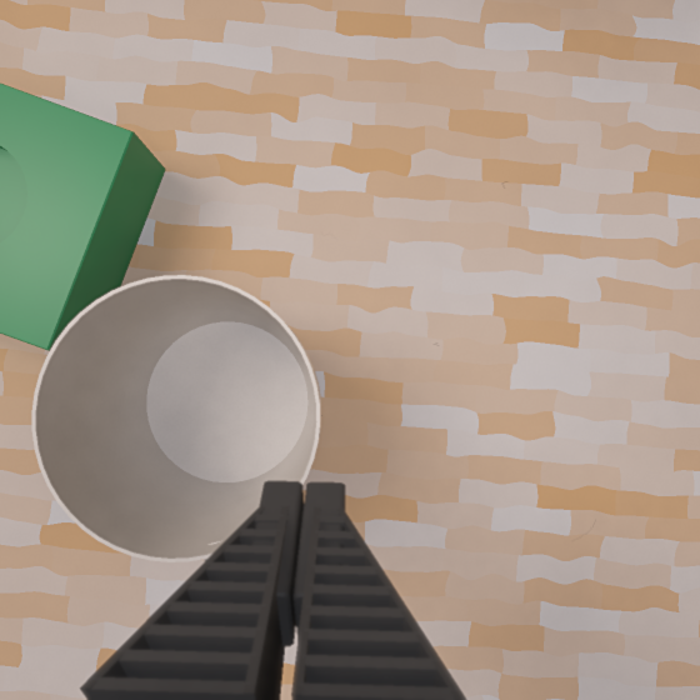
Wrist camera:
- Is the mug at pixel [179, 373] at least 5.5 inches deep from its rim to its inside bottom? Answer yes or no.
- no
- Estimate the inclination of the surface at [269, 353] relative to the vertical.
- ~90 deg
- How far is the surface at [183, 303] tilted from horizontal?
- ~85 deg
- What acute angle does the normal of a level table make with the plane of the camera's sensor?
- ~87 deg
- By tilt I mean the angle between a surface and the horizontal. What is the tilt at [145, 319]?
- ~85 deg
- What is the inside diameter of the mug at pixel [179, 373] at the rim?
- ~3.0 inches
